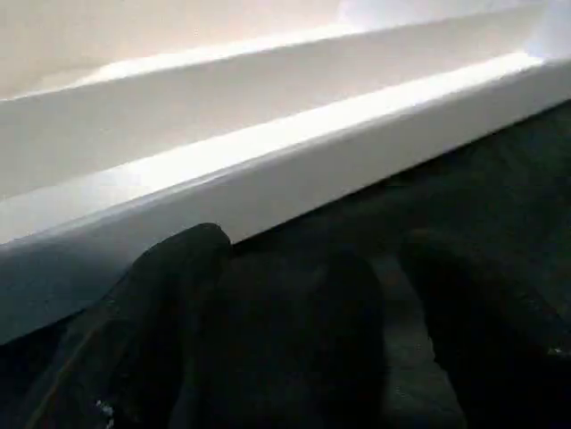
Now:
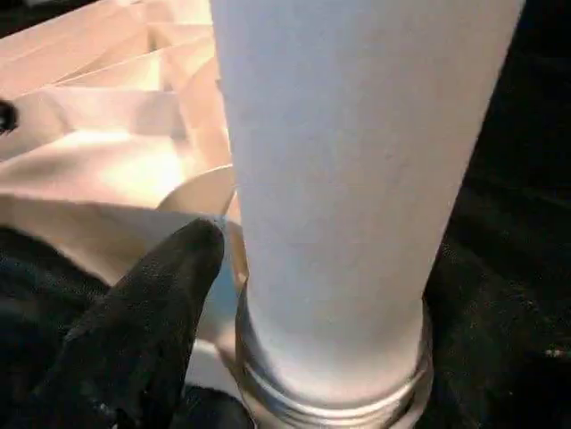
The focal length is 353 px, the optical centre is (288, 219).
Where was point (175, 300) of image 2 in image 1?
on the gripper
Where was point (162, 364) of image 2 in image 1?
on the gripper
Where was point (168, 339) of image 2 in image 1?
on the gripper
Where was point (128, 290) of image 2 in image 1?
on the gripper
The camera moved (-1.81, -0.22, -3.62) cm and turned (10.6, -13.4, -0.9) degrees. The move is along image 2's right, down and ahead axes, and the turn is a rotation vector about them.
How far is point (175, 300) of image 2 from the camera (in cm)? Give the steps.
Same point in image 1: it moves with the camera, so can't triangulate
Depth by eye: about 7.7 cm
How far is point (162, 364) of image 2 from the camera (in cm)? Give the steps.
Same point in image 1: it moves with the camera, so can't triangulate
Depth by eye: about 6.7 cm
